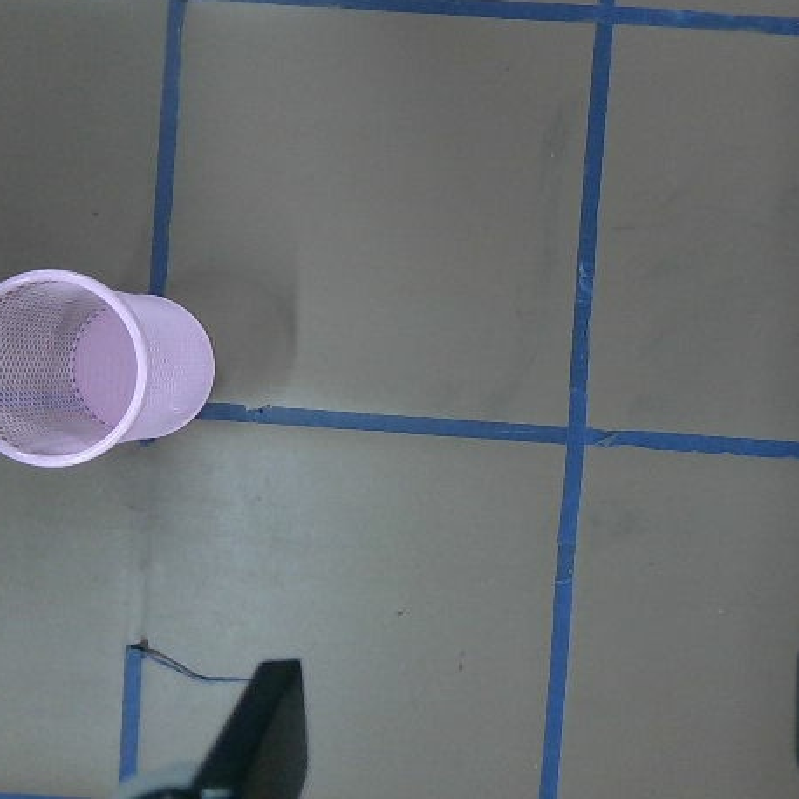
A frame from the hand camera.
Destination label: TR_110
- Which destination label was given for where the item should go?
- TR_110
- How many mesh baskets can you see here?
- Just one
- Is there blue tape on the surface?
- Yes, strips of blue tape run across it.
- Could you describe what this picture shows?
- A view from above of a dull grey-brown surface marked with a grid of blue tape, with a pinkish-purple mesh bin at the left and a dark gripper part at the bottom.
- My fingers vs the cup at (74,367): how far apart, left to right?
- 25 centimeters left
